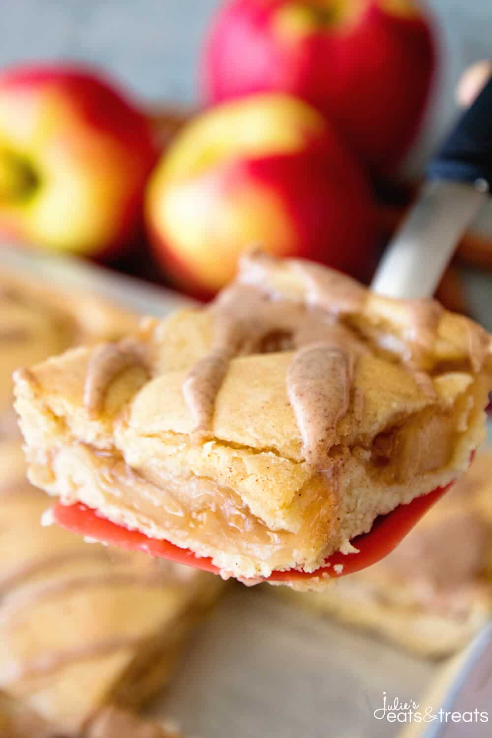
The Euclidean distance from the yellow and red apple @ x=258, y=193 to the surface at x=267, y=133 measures 26 mm.
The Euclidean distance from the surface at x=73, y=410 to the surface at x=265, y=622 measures 142 mm.
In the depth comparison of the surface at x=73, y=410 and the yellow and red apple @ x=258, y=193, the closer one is the surface at x=73, y=410.
